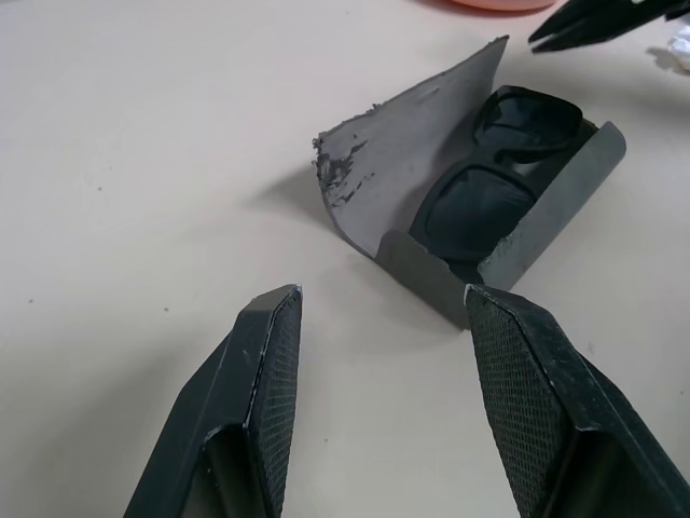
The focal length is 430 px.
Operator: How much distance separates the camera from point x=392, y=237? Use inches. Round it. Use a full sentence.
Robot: The depth of point x=392, y=237 is 7 inches.
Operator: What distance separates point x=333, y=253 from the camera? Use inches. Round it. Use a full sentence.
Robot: Looking through the camera, point x=333, y=253 is about 8 inches away.
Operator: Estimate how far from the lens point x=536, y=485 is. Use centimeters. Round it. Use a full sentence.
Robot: From the lens, point x=536, y=485 is about 7 centimeters away.
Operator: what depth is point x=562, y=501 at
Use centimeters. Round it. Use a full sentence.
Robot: The camera is separated from point x=562, y=501 by 6 centimeters.
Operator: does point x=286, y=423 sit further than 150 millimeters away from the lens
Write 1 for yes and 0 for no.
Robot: 0
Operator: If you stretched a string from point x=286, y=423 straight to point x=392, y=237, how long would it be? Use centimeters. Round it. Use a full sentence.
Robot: The Euclidean distance from point x=286, y=423 to point x=392, y=237 measures 11 centimeters.
